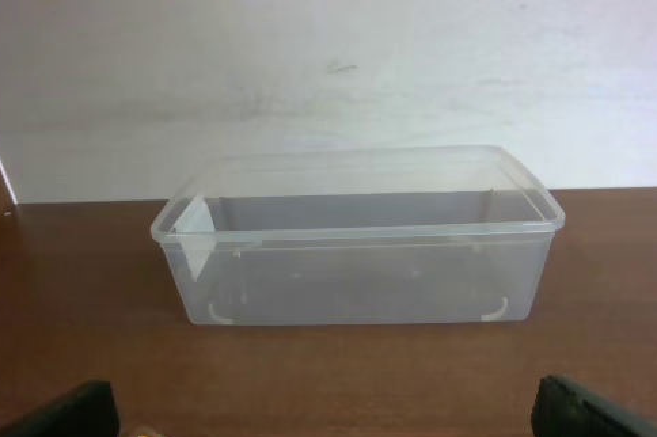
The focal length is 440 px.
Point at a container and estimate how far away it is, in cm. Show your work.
Location: (391, 236)
Edges: (161, 245), (556, 231)
Apparent size = √((556 - 161)² + (245 - 231)²) = 395 px
True size ≈ 29.6 cm
Distance from the camera = focal length · true size / apparent size = 440 · 29.6 / 395 = 33.0 cm
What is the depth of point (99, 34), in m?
0.57
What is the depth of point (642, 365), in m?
0.32
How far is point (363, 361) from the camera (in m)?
0.34
